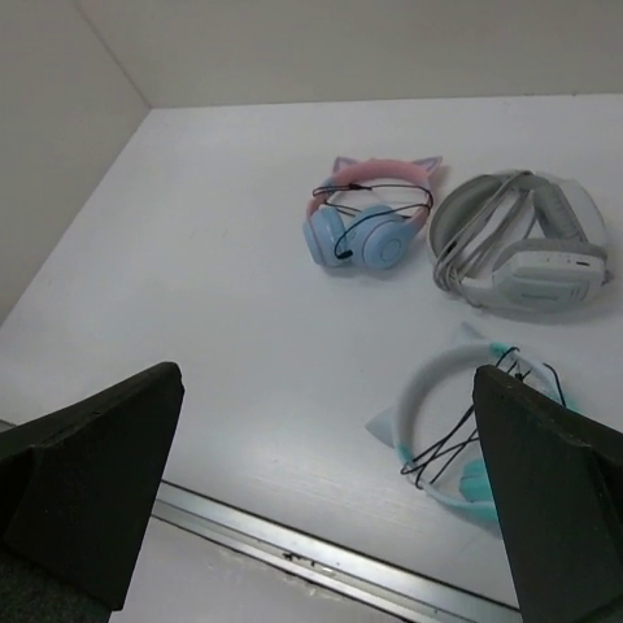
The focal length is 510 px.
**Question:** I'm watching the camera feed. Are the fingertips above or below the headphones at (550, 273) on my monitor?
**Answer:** below

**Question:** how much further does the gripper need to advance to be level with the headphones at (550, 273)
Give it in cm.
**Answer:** 28.7cm

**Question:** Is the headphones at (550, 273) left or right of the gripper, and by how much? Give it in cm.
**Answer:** 21.7cm to the right

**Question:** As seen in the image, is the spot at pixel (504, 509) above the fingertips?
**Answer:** no

